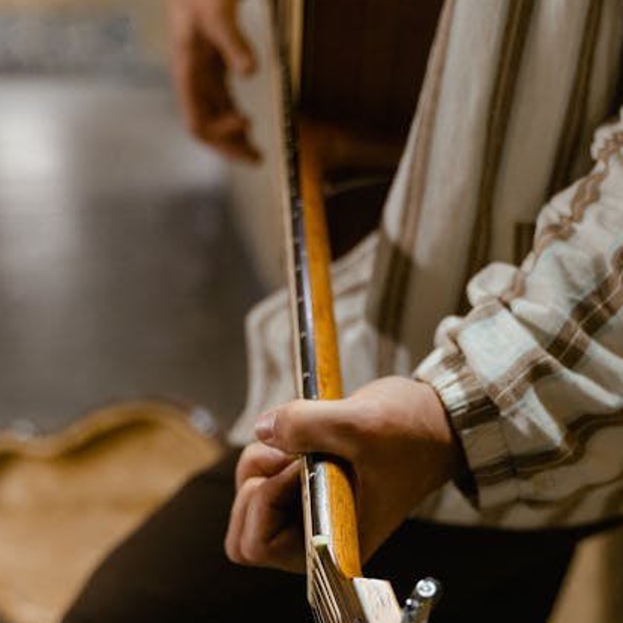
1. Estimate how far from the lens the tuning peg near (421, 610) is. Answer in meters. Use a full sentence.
The estimated depth of the tuning peg near (421, 610) from the camera is 0.744 meters.
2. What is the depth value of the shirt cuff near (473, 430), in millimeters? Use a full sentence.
Measured from the camera, the shirt cuff near (473, 430) is 911 millimeters away.
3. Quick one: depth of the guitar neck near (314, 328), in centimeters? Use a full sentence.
Measured from the camera, the guitar neck near (314, 328) is 95.1 centimeters away.
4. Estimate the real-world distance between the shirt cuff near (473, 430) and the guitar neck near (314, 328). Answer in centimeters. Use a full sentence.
The 3D distance between the shirt cuff near (473, 430) and the guitar neck near (314, 328) comes to 10.6 centimeters.
